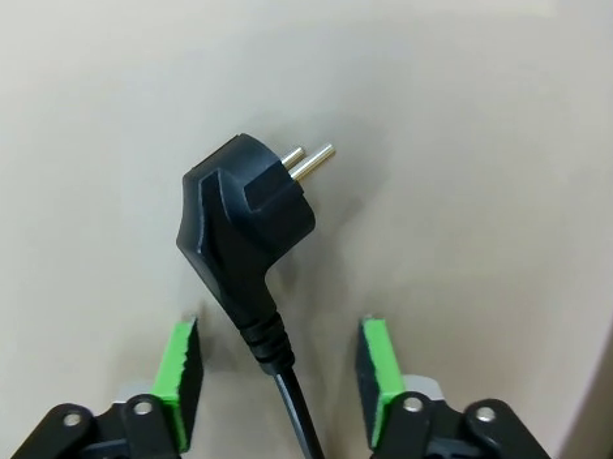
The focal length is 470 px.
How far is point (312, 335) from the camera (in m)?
0.159
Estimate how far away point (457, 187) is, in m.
0.153
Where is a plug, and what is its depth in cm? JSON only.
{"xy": [241, 206], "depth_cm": 12.3}
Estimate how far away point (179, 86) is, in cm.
15.8
